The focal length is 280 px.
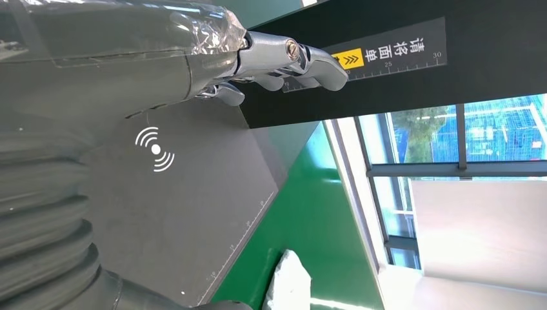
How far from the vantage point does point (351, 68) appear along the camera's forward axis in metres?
0.337
